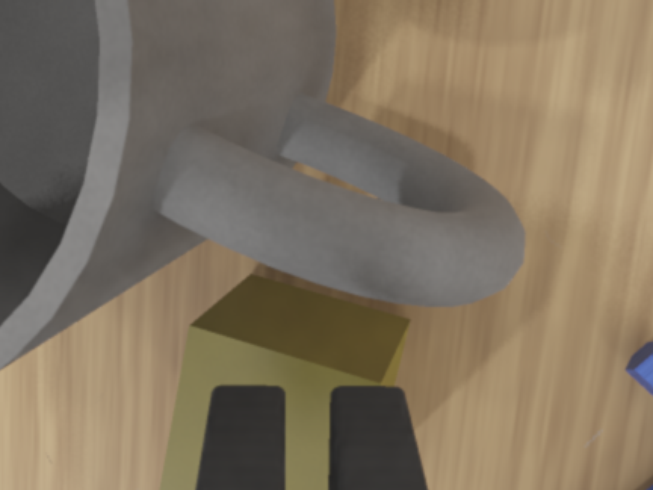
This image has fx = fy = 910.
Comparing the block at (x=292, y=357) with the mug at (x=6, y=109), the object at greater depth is the mug.
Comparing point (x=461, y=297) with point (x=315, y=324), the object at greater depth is point (x=315, y=324).
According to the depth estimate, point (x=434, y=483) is 163 mm from the camera.
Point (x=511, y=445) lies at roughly 158 mm from the camera.
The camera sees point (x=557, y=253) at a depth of 149 mm.
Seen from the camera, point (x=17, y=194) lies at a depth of 165 mm.
